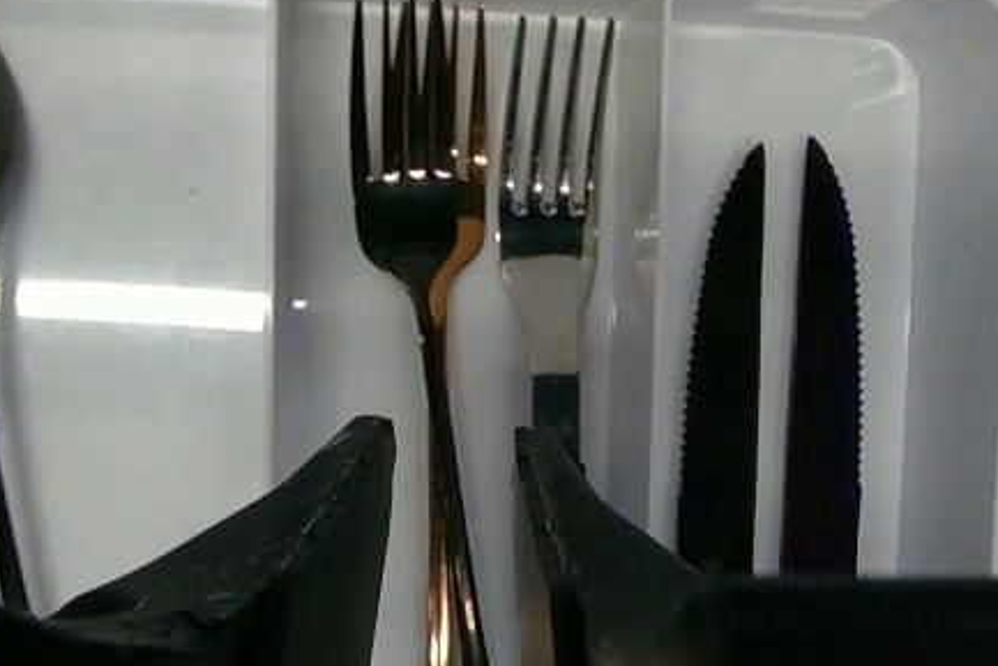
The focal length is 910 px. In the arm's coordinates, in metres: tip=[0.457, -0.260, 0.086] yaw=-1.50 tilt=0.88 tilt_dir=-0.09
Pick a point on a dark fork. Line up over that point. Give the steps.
Dark fork: pixel (420, 213)
Going straight down, the gripper lands at: (409, 409)
Gap right in the picture ≈ 0.001 m
Gap up in the picture ≈ 0.045 m
Picture right, in the arm's axes = (cos(yaw), sin(yaw)) = (cos(-1.50), sin(-1.50)) = (0.071, -0.997)
Picture up, in the arm's axes = (-sin(yaw), cos(yaw)) = (0.997, 0.071)
Move = gap right × picture right + gap up × picture up = 0.001 × (0.071, -0.997) + 0.045 × (0.997, 0.071) = (0.045, 0.002) m
New position = tip + move = (0.457, -0.260) + (0.045, 0.002) = (0.502, -0.258) m
Distance to move = √(0.045² + 0.002²) = 0.045 m
Lined up before the move (within 0.02 m)? 0.045 ≥ 0.02, so no
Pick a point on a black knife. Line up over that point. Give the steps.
Black knife: pixel (823, 415)
Going straight down, the gripper lands at: (409, 409)
Gap right in the picture ≈ 0.102 m
Gap up in the picture ≈ -0.002 m
Picture right, in the arm's axes = (cos(yaw), sin(yaw)) = (cos(-1.50), sin(-1.50)) = (0.071, -0.997)
Picture up, in the arm's axes = (-sin(yaw), cos(yaw)) = (0.997, 0.071)
Move = gap right × picture right + gap up × picture up = 0.102 × (0.071, -0.997) + (-0.002) × (0.997, 0.071) = (0.005, -0.102) m
New position = tip + move = (0.457, -0.260) + (0.005, -0.102) = (0.462, -0.362) m
Distance to move = √(0.005² + (-0.102)²) = 0.102 m
Lined up before the move (within 0.02 m)? 0.102 ≥ 0.02, so no
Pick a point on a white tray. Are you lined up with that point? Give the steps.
White tray: pixel (190, 321)
Going straight down, the gripper lands at: (409, 409)
Gap right in the picture ≈ -0.050 m
Gap up in the picture ≈ 0.021 m
Picture right, in the arm's axes = (cos(yaw), sin(yaw)) = (cos(-1.50), sin(-1.50)) = (0.071, -0.997)
Picture up, in the arm's axes = (-sin(yaw), cos(yaw)) = (0.997, 0.071)
Move = gap right × picture right + gap up × picture up = -0.050 × (0.071, -0.997) + 0.021 × (0.997, 0.071) = (0.017, 0.051) m
New position = tip + move = (0.457, -0.260) + (0.017, 0.051) = (0.474, -0.209) m
Distance to move = √(0.017² + 0.051²) = 0.054 m
Lined up (within 0.02 m)? 0.054 ≥ 0.02, so no
